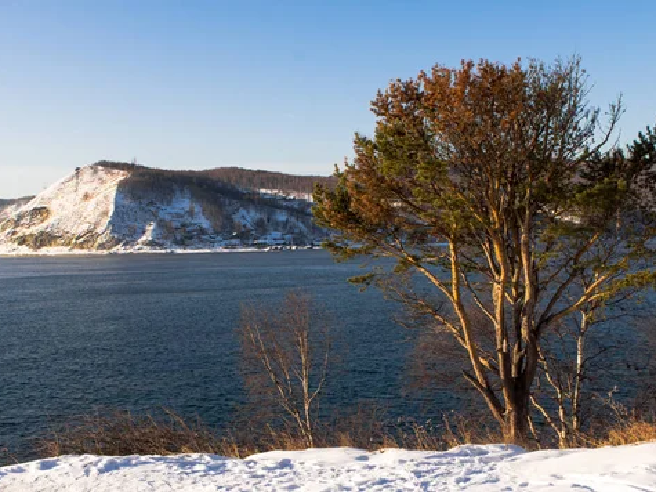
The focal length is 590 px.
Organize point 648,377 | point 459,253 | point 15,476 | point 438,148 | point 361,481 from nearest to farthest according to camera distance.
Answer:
point 361,481 → point 15,476 → point 438,148 → point 459,253 → point 648,377

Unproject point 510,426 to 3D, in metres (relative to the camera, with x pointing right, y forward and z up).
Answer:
(3.95, 12.69, -3.90)

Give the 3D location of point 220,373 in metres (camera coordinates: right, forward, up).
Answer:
(-5.59, 31.18, -6.65)

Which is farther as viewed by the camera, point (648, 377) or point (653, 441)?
point (648, 377)

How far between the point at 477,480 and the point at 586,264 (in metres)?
6.46

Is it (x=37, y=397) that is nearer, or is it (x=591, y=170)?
(x=591, y=170)

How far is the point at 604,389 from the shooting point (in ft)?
82.6

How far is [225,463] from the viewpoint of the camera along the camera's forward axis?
28.9ft

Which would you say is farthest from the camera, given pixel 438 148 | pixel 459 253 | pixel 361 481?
pixel 459 253

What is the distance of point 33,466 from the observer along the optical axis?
932 centimetres

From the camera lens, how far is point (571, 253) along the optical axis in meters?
13.7

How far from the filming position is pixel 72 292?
76.1m

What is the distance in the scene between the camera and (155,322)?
161ft

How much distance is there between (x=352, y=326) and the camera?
4087 cm

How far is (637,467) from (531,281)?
5.96 meters

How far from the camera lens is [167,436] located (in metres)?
13.1

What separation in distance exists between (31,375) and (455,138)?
29.5 metres

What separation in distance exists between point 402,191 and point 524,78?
11.3 feet

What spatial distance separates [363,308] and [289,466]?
40366 mm

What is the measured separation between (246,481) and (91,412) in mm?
20422

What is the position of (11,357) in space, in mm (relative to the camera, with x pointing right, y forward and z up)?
(-19044, 36723, -6707)

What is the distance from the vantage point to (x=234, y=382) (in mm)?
29492

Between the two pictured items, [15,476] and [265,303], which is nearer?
[15,476]
